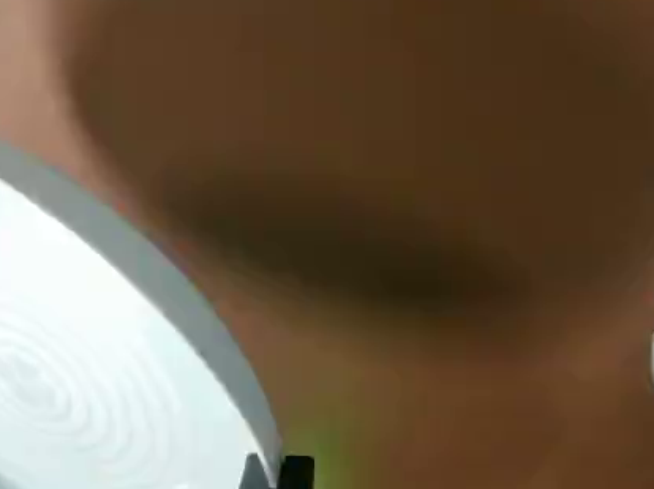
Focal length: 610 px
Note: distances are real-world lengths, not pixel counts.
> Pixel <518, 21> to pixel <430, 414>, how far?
About 20 cm.
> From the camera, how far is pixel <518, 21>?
Somewhere near 16 cm.
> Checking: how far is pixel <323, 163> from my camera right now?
It's roughly 21 cm from the lens.
